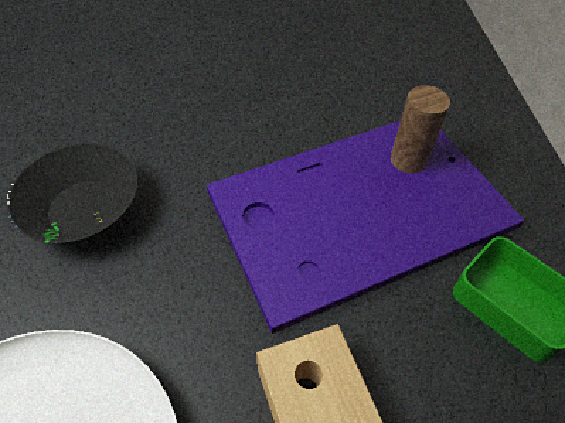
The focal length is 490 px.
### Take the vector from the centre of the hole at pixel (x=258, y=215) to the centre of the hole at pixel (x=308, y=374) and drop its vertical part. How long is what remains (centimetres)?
approximately 12.7 cm

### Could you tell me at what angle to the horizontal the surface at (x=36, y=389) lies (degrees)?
approximately 0°

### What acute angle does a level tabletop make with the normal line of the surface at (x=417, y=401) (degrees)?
approximately 90°

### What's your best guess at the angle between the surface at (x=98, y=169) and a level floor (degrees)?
approximately 48°

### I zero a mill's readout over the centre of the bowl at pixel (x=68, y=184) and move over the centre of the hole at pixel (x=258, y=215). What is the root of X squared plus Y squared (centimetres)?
approximately 13.4 cm

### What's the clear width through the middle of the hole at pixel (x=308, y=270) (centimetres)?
approximately 1.5 cm

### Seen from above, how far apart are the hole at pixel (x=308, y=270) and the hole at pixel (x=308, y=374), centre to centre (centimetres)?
approximately 7.7 cm

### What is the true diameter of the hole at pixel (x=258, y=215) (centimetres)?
approximately 2.4 cm

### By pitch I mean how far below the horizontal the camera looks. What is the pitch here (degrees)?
approximately 54°

